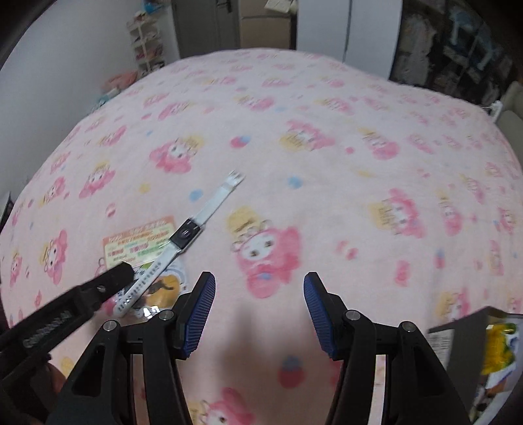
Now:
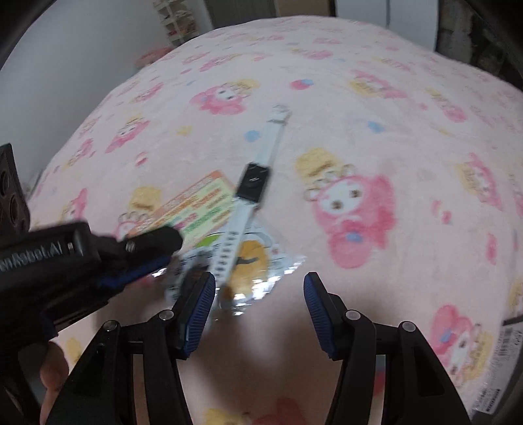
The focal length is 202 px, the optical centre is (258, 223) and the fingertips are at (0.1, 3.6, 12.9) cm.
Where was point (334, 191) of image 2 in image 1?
[253, 242]
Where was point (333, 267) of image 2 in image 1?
[250, 298]
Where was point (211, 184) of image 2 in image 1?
[164, 226]
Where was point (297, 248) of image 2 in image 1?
[225, 285]
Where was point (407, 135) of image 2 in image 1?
[324, 185]
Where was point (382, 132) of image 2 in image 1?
[301, 186]
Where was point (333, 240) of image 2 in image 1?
[250, 279]
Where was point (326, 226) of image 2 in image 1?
[245, 269]
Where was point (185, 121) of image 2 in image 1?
[145, 178]
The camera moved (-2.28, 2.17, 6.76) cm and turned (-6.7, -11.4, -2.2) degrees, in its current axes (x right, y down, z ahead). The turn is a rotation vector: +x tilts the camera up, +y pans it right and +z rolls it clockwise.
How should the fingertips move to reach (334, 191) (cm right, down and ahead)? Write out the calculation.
Match in image 1: (253, 242)
Lens distortion: too large to triangulate
Estimated depth ≈ 15.1 cm
Right of the camera ≈ 6.0 cm
Down from the camera ≈ -2.6 cm
Offset = (right, down, depth) − fingertips = (6.0, -2.6, 15.1) − (0.1, 3.6, 12.9) = (5.9, -6.2, 2.2) cm
Is that point where the fingertips would close? no
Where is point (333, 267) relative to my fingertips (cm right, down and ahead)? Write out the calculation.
Match in image 1: (250, 298)
Lens distortion: too large to triangulate
Estimated depth ≈ 12.9 cm
Right of the camera ≈ 5.1 cm
Down from the camera ≈ 3.0 cm
Offset = (right, down, depth) − fingertips = (5.1, 3.0, 12.9) − (0.1, 3.6, 12.9) = (5.0, -0.6, 0.0) cm
Is that point where the fingertips would close? maybe
